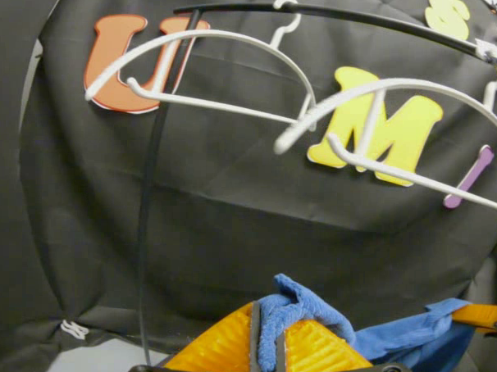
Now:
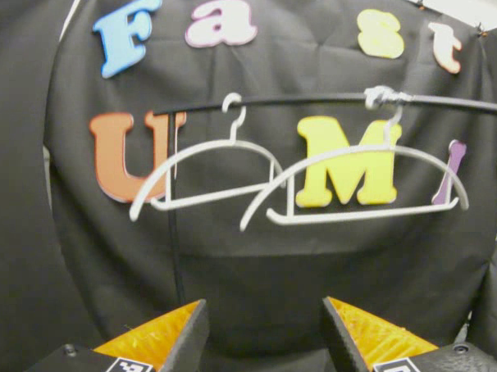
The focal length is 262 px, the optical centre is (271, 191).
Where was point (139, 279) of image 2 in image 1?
[99, 209]
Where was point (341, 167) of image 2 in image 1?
[369, 131]
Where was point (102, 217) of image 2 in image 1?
[77, 125]
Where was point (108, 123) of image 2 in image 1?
[118, 23]
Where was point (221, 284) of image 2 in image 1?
[192, 230]
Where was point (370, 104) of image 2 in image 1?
[481, 52]
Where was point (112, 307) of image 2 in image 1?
[66, 236]
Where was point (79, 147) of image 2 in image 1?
[76, 44]
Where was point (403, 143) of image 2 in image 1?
[437, 130]
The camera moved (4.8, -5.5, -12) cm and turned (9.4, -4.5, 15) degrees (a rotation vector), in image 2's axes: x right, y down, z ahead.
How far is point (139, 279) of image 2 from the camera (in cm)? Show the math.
Match in image 1: (99, 209)
Lens distortion: too large to triangulate
Estimated depth ≈ 71.6 cm
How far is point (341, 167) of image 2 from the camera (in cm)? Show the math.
Match in image 1: (369, 131)
Lens distortion: too large to triangulate
Estimated depth ≈ 71.6 cm
